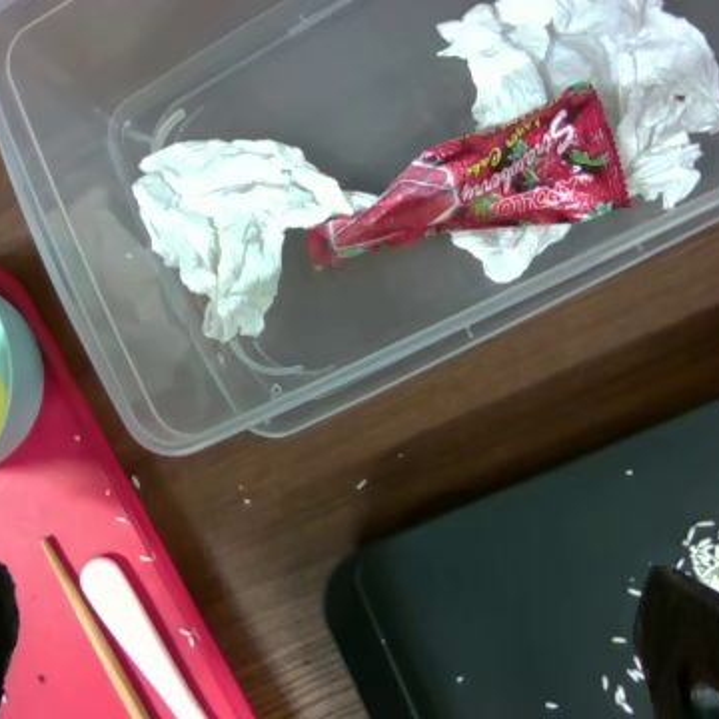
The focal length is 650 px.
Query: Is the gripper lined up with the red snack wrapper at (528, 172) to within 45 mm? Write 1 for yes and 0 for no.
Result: 0
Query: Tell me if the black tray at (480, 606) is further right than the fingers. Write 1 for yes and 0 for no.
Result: 1
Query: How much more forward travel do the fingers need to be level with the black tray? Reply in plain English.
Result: 153 mm ahead.
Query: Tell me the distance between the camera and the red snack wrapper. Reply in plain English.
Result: The depth is 270 mm.
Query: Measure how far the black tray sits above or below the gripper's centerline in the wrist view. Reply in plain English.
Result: Roughly 157 mm down.
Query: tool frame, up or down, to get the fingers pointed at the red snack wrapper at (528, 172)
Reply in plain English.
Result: Go up.
